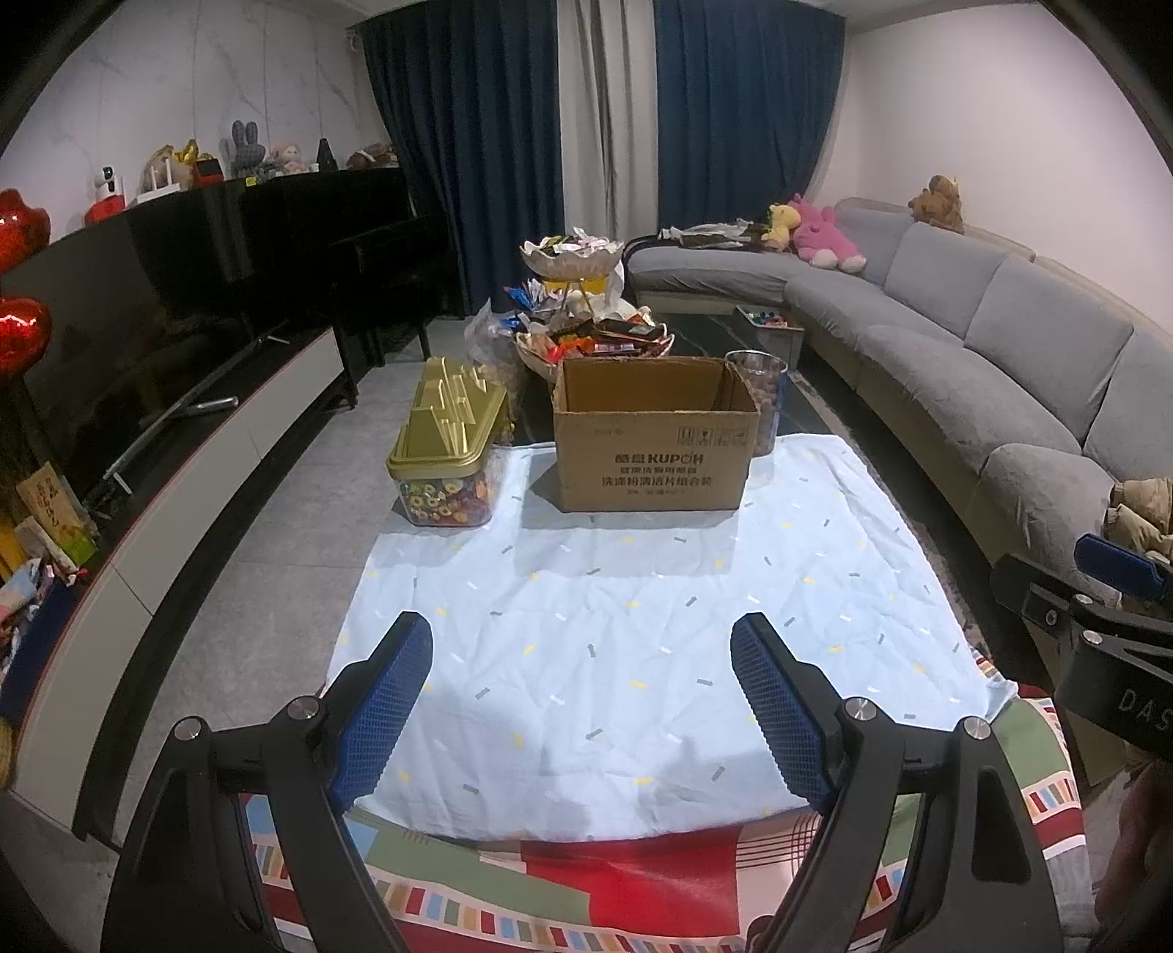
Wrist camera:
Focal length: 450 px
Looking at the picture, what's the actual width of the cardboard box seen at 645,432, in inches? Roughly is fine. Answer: roughly 9 in
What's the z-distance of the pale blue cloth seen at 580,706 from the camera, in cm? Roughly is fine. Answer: Its depth is about 38 cm.
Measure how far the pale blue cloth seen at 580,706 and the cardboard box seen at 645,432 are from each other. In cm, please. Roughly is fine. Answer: Close to 29 cm.
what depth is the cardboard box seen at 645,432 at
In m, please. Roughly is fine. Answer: I'd estimate 0.49 m.
